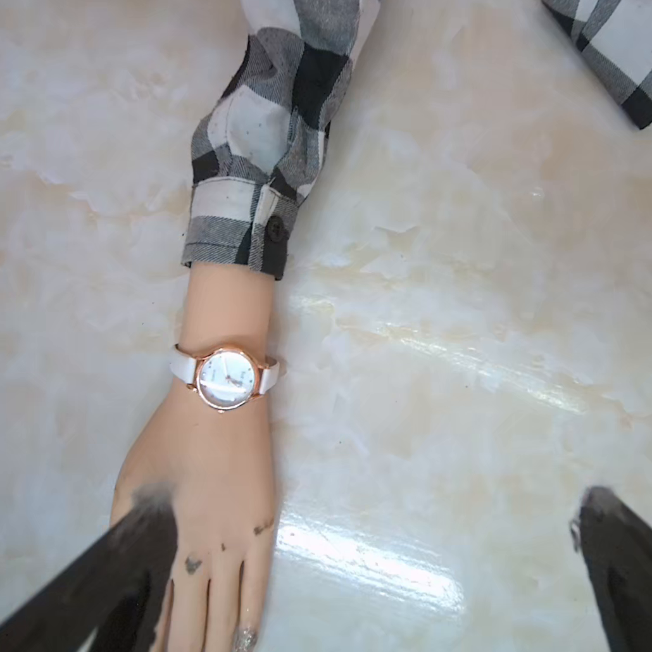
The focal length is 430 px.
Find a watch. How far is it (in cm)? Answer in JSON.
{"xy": [226, 379], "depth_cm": 22.2}
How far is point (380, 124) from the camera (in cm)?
27.9
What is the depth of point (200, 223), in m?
0.224
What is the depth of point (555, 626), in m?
0.254
